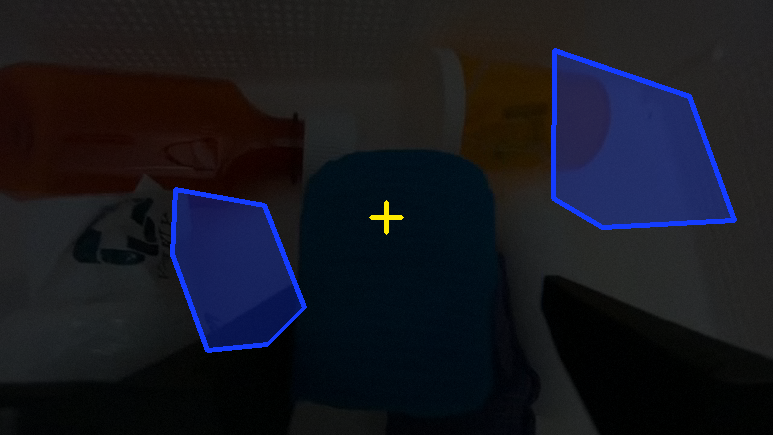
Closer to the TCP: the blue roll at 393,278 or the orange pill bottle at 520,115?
blue roll
